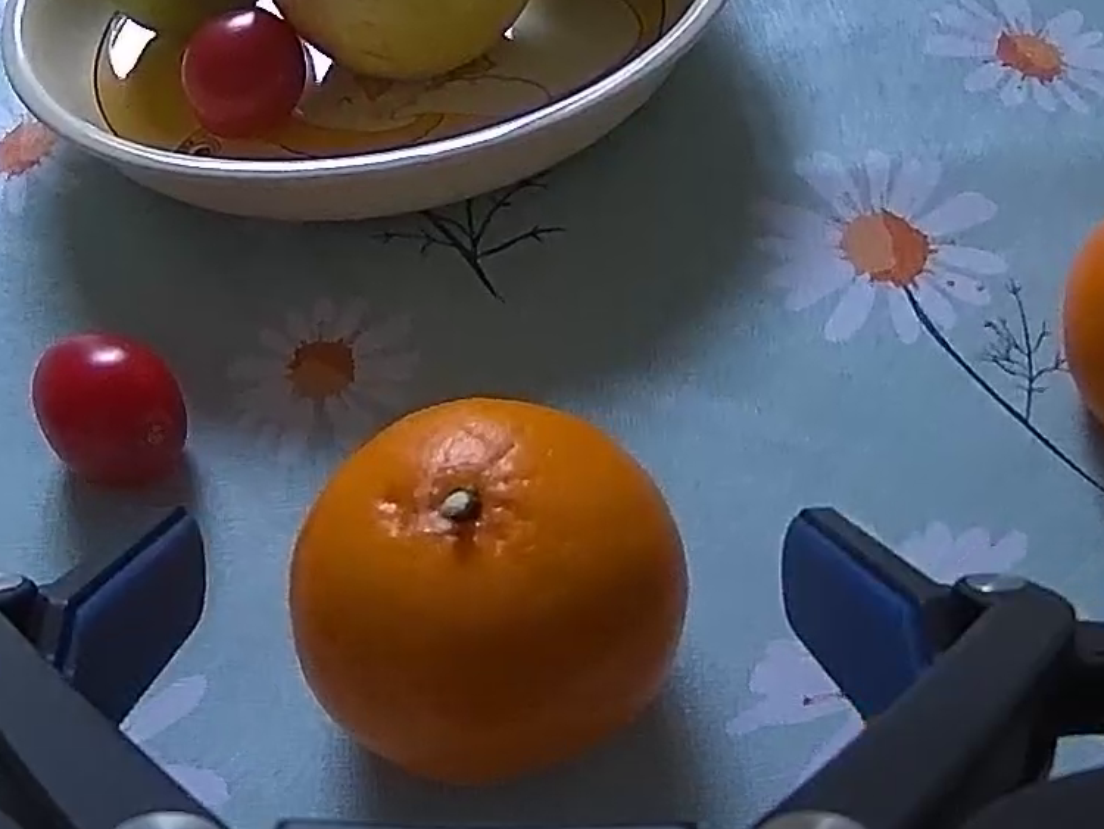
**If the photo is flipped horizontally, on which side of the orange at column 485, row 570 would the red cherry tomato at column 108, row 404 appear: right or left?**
Right.

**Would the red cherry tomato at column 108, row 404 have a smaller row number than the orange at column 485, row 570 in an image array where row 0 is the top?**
Yes.

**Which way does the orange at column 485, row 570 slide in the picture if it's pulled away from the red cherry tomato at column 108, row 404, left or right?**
Right.

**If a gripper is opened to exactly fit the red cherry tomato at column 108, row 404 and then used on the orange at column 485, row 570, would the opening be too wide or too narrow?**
Too narrow.

